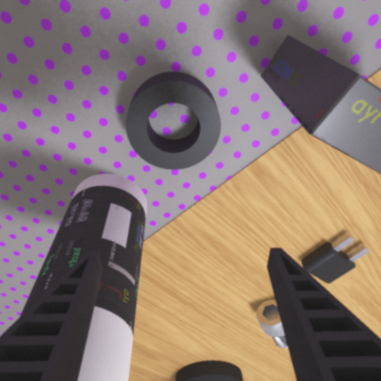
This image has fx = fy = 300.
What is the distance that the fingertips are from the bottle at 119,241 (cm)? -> I'd put it at 6.6 cm.
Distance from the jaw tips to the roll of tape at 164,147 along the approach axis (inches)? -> About 3.6 in, forward only.
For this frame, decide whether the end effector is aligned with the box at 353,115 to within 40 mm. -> No
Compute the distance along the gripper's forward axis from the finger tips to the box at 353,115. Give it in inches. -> Something like 0.9 in.
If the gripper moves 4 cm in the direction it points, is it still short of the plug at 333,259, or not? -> Yes
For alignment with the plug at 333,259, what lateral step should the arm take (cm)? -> Close to 12.7 cm right.
